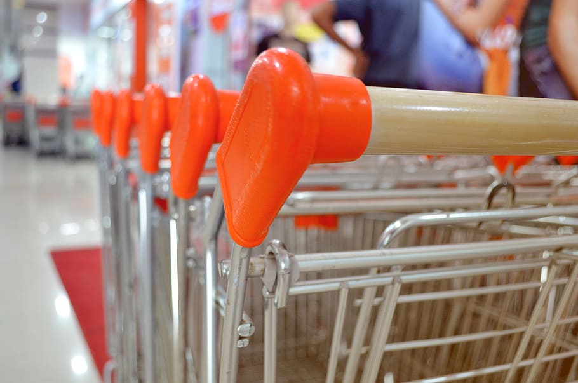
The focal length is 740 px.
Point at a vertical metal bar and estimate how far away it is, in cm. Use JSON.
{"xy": [108, 254], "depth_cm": 150.0}
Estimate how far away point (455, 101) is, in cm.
63.1
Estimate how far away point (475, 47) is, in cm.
211.5
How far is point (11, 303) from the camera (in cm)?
186.2
